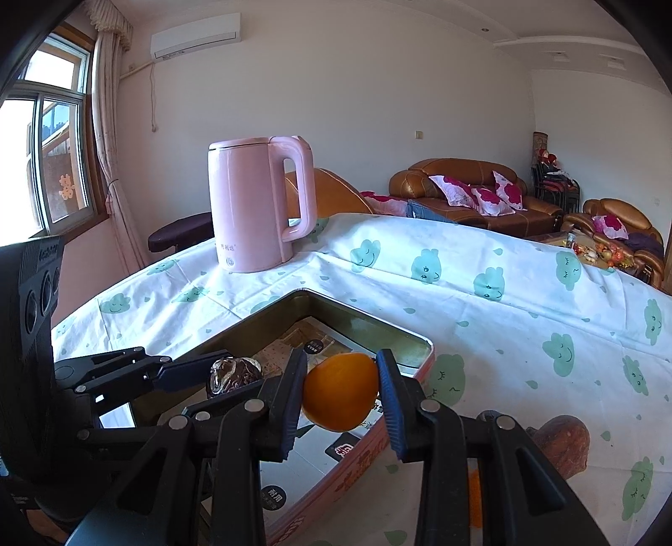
The worktop at (504,336) lies at roughly 231 mm from the camera.
Of the spot at (554,367) and the spot at (372,287), the one in front from the camera's view is the spot at (554,367).
The z-distance from the camera to the spot at (522,137) is 2619 mm.
The spot at (484,115) sits 2327 mm from the camera.
